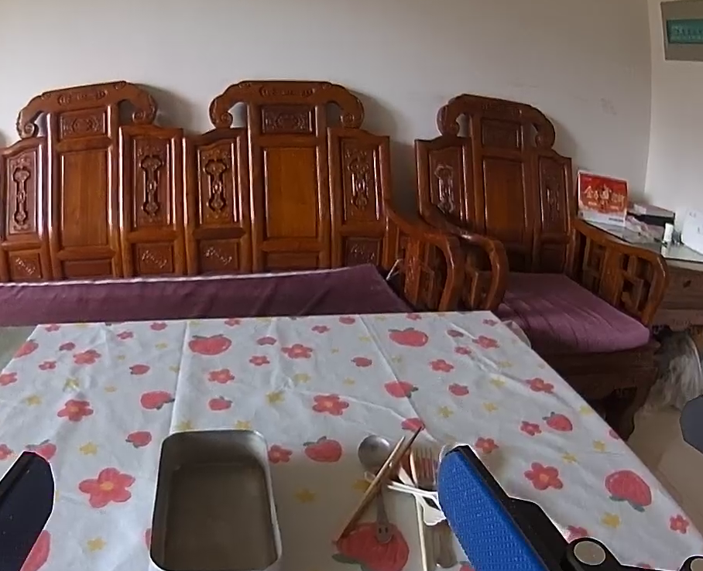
> Find the distance between the spot at pixel (283,265) and the camera. [cm] Format: JSON
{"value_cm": 158.6}
> Find the depth of the spot at pixel (22,251). [cm] Format: JSON
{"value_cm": 136.4}
> Now find how far the spot at pixel (413,342) is from the spot at pixel (582,473). [cm] Format: JSON
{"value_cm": 42.4}
> How far into the scene is the spot at pixel (548,469), counting from the camera? [cm] Format: JSON
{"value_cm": 58.5}
> The spot at pixel (174,480) is how far from the spot at pixel (99,289)? [cm] Format: JSON
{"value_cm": 102.9}
> Next, the distance between the spot at pixel (283,265) and the spot at pixel (548,469). [cm] Format: JSON
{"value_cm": 116.4}
> Could you check if the spot at pixel (174,480) is closer to the camera than 23 centimetres? Format: JSON
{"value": false}
> Could you figure out which of the spot at pixel (99,289) and the spot at pixel (582,473) is farther away? Format: JSON
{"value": "spot at pixel (99,289)"}
